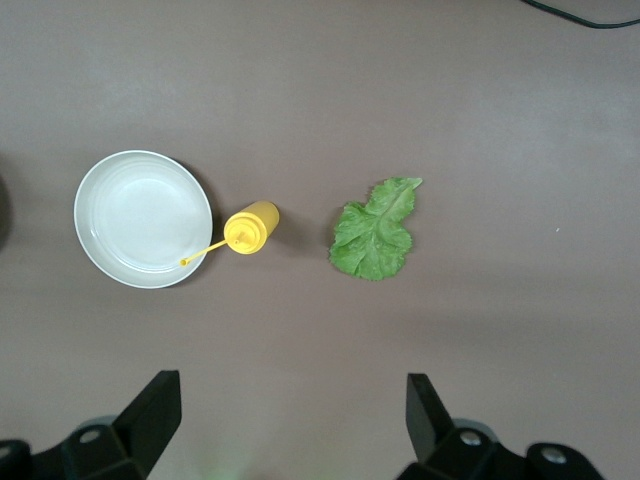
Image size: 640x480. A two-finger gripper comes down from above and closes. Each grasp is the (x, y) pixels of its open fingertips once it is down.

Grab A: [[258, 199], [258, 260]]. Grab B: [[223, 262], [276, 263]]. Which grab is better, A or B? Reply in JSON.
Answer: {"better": "A", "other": "misses"}

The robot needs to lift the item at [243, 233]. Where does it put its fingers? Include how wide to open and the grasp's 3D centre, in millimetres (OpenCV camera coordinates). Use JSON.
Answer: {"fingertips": [[229, 207], [268, 251]], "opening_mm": 67, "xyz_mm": [-85, -14, 448]}

